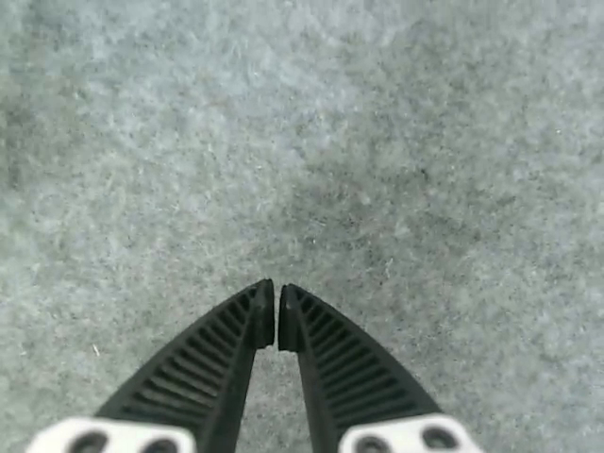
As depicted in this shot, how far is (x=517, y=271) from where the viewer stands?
0.521ft

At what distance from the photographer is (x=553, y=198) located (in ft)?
0.523

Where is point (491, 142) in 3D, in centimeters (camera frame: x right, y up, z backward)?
(6.6, 3.1, -15.8)

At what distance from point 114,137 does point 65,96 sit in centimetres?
2.1

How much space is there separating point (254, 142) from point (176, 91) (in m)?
0.032

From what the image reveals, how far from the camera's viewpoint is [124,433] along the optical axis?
7.2cm

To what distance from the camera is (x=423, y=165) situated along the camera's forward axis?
0.511 ft

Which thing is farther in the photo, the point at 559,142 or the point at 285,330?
the point at 559,142

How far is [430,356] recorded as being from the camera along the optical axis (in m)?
0.157

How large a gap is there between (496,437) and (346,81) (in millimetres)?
142

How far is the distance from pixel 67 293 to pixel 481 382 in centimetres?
15.2

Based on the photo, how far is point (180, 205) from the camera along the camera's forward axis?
0.492 ft

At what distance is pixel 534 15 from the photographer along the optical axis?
157 millimetres

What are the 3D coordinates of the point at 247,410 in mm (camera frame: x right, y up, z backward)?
(-23, -65, -152)

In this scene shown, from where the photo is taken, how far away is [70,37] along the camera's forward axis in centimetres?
14.6

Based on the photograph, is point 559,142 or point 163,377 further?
point 559,142

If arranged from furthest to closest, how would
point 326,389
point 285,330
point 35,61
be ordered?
point 35,61 → point 285,330 → point 326,389

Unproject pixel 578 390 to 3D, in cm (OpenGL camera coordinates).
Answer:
(10.1, -6.2, -16.1)

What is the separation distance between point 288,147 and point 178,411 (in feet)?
0.317

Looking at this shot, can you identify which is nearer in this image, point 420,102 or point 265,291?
point 265,291

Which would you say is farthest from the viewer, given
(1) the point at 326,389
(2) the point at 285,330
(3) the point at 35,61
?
(3) the point at 35,61

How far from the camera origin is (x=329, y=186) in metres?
0.153
